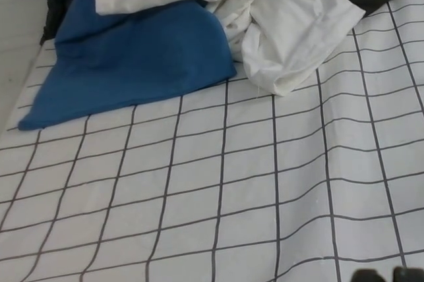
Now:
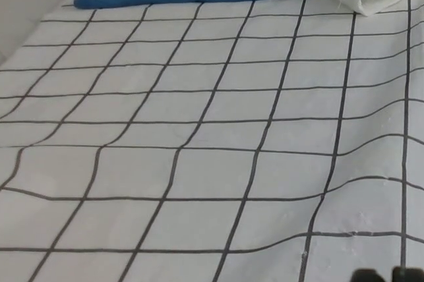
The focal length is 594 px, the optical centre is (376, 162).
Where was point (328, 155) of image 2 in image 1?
[273, 241]
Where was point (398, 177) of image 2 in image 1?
[331, 255]
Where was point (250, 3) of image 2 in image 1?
[179, 99]
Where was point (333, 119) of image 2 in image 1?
[272, 205]
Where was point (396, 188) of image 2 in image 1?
[331, 265]
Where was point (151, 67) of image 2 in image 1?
[105, 182]
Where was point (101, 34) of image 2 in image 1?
[52, 155]
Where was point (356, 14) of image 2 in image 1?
[274, 95]
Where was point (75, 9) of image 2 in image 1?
[20, 132]
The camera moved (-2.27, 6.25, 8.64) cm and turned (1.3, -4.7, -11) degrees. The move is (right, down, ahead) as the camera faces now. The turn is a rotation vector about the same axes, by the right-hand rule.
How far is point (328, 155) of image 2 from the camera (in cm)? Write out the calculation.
Same point in image 1: (273, 241)
Lens distortion: small
Without the rotation = (273, 241) rotated by (-1.3, 4.7, 11) degrees = (308, 237)
Shift in y = 237 - 155 = 82 px
Pixels from centre = 237 - 162 = 75 px
Depth = (focal length · move down - pixels from centre · move ahead) / shift = (594 · 6.25 - 75 · 8.64) / 82 = (3712.5 - 648) / 82 = 3064.5 / 82 = 37.4 cm
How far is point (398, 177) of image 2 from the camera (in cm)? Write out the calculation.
Same point in image 1: (331, 255)
Lens distortion: small
Without the rotation = (331, 255) rotated by (-1.3, 4.7, 11) degrees = (361, 263)
Shift in y = 263 - 177 = 86 px
Pixels from centre = 263 - 162 = 101 px
Depth = (focal length · move down - pixels from centre · move ahead) / shift = (594 · 6.25 - 101 · 8.64) / 86 = (3712.5 - 872.64) / 86 = 2839.86 / 86 = 33.0 cm
